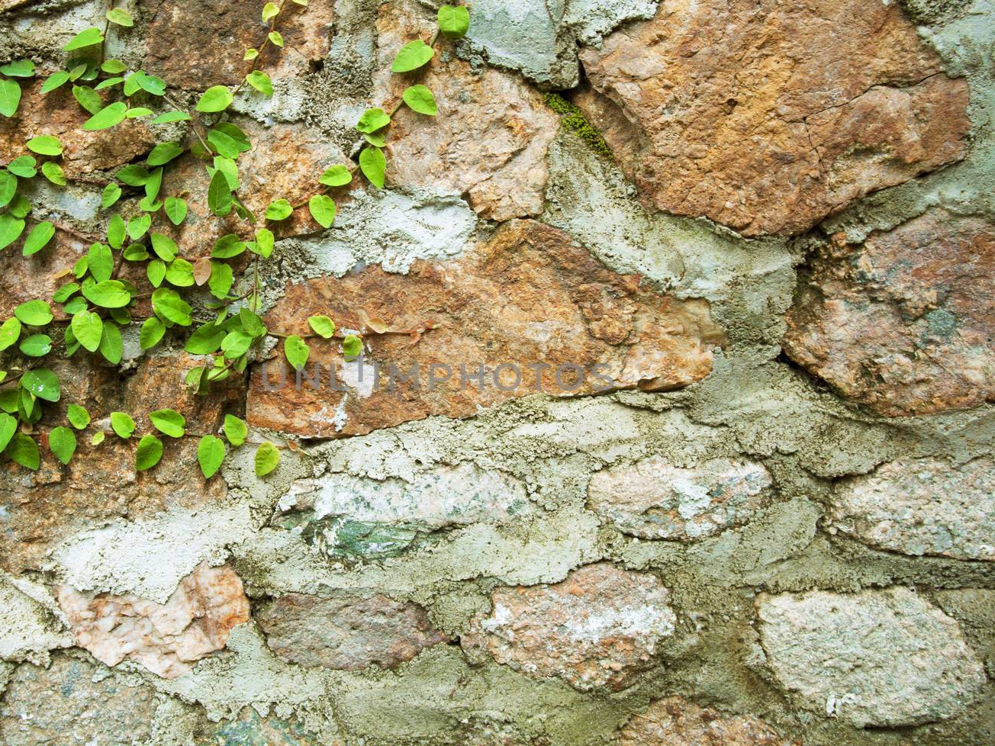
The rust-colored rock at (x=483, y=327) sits 68.7 cm from the camera.
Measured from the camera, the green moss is 68.5 cm away.
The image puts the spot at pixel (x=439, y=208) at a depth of 68.5 cm.
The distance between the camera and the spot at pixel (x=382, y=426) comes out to 70.1 cm.
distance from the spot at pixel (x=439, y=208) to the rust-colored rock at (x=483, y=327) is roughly 9.7 cm
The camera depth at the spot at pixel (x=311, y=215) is 68.6 cm.
